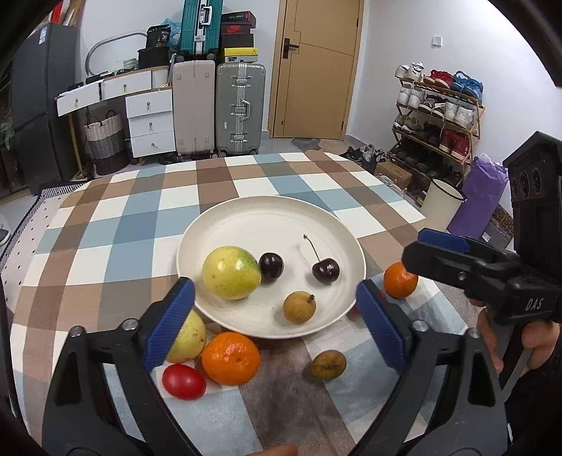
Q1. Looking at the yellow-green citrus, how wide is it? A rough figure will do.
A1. 0.05 m

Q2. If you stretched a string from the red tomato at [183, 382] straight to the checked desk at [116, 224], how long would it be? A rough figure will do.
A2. 0.25 m

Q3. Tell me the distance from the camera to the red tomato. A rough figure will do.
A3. 0.11 m

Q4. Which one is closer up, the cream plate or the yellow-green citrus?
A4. the yellow-green citrus

